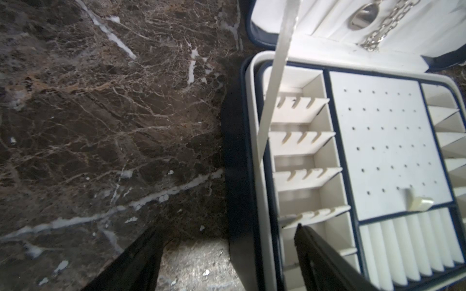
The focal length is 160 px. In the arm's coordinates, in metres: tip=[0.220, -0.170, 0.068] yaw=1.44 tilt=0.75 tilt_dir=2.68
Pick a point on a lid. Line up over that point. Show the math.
Lid: at (411, 41)
Going straight down, the gripper lands at: (211, 215)
Offset right in the picture ≈ 0.167 m
Offset up in the picture ≈ 0.143 m
Picture right, in the arm's axes = (cos(yaw), sin(yaw)) = (cos(1.44), sin(1.44)) = (0.130, 0.991)
Picture up, in the arm's axes = (-sin(yaw), cos(yaw)) = (-0.991, 0.130)
Move = offset right * picture right + offset up * picture up = 0.167 * (0.130, 0.991) + 0.143 * (-0.991, 0.130) = (-0.120, 0.184) m
Target = tip + move = (0.220, -0.170) + (-0.120, 0.184) = (0.100, 0.014) m
Distance to move = sqrt((-0.120)^2 + 0.184^2) = 0.220 m
Already lined up (within 0.02 m)? 0.220 >= 0.02, so no
